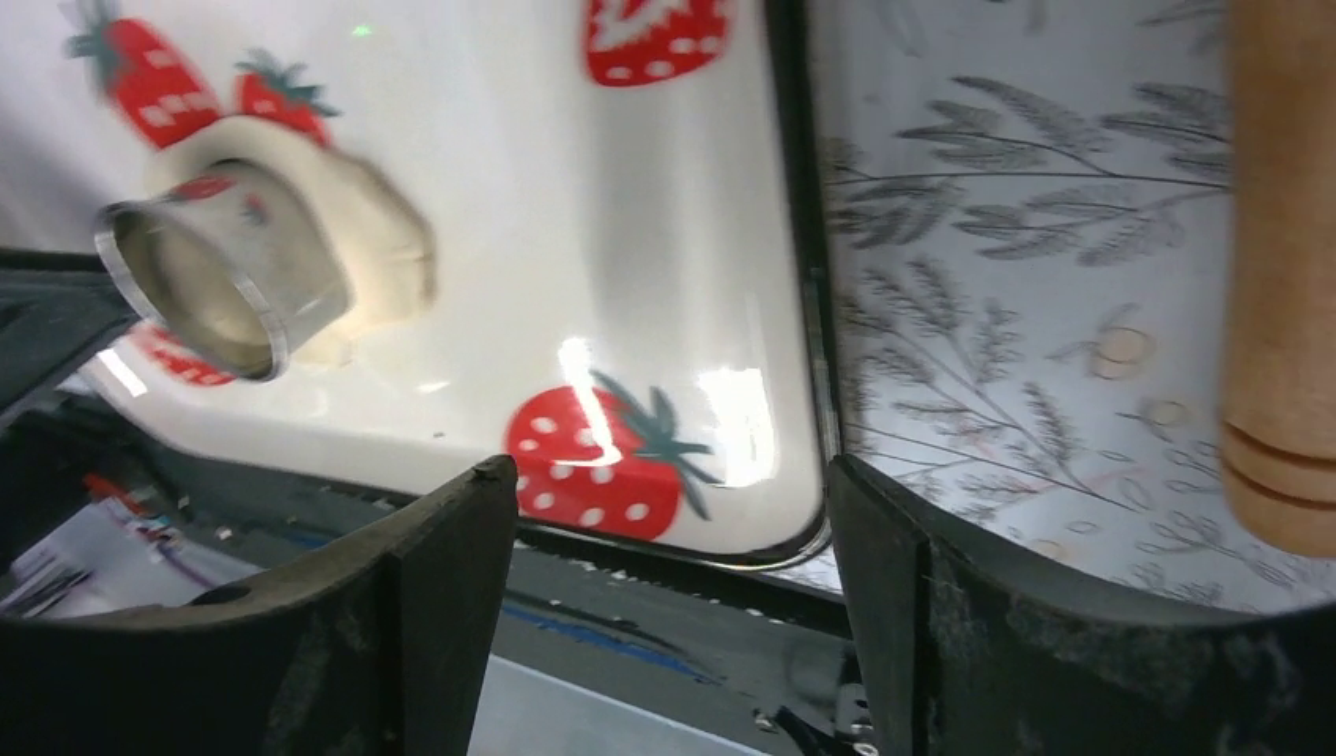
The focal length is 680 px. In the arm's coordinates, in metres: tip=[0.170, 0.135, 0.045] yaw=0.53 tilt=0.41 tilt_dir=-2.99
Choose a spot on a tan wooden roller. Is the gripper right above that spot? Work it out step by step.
Tan wooden roller: pixel (1278, 449)
Going straight down, the gripper lands at: (731, 357)
Gap right in the picture ≈ 0.104 m
Gap up in the picture ≈ 0.028 m (measured parallel to the ground, though from here the point appears below the landing spot)
Picture right, in the arm's axes = (cos(yaw), sin(yaw)) = (cos(0.53), sin(0.53)) = (0.863, 0.506)
Picture up, in the arm's axes = (-sin(yaw), cos(yaw)) = (-0.506, 0.863)
Move = gap right * picture right + gap up * picture up = 0.104 * (0.863, 0.506) + 0.028 * (-0.506, 0.863) = (0.076, 0.077) m
Goal = tip + move = (0.170, 0.135) + (0.076, 0.077) = (0.246, 0.212) m
Distance to move = sqrt(0.076^2 + 0.077^2) = 0.108 m
Lined up (within 0.02 m)? 0.108 >= 0.02, so no
